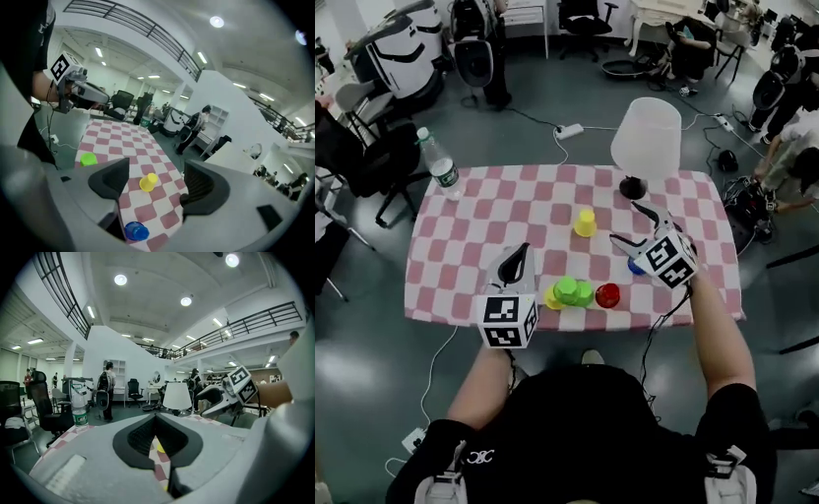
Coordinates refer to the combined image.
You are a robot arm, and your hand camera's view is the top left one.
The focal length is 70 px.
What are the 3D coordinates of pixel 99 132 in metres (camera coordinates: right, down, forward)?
(-0.419, 0.064, 0.486)

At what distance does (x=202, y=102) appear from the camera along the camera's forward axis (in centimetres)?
295.6

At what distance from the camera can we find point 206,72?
290.9cm

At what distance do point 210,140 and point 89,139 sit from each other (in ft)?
9.226

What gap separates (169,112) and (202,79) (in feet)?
8.383

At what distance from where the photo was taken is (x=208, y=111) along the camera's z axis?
179.1cm

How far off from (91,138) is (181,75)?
11.459 ft

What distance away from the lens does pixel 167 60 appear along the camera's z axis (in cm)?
217.7

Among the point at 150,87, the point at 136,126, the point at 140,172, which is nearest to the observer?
the point at 140,172

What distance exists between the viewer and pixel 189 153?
7.464 ft

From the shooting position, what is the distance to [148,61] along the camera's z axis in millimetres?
2612

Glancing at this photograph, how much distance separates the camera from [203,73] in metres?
3.022

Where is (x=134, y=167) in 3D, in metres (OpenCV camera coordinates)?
(-0.116, 0.245, 0.368)

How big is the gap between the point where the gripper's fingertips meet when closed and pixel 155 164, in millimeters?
414

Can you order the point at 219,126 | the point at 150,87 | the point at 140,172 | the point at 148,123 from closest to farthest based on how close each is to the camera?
the point at 140,172 → the point at 148,123 → the point at 219,126 → the point at 150,87

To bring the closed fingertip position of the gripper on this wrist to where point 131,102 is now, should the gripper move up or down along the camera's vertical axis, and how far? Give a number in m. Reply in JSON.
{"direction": "up", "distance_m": 0.624}

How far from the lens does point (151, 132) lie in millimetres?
1637

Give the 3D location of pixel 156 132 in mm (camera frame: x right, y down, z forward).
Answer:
(19, 335, 2779)

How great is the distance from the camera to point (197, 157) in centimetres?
222.3

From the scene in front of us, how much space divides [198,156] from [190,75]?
3740 mm

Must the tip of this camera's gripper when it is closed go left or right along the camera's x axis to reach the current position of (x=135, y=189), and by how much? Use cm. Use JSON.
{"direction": "left", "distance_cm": 8.3}

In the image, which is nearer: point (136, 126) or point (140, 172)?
point (140, 172)

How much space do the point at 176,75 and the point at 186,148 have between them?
2.893m

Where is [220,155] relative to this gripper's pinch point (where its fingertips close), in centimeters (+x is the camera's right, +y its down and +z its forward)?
(24.1, 6.3, 10.2)

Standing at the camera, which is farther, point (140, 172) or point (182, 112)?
point (182, 112)

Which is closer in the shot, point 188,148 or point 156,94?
point 188,148

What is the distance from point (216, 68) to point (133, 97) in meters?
6.012
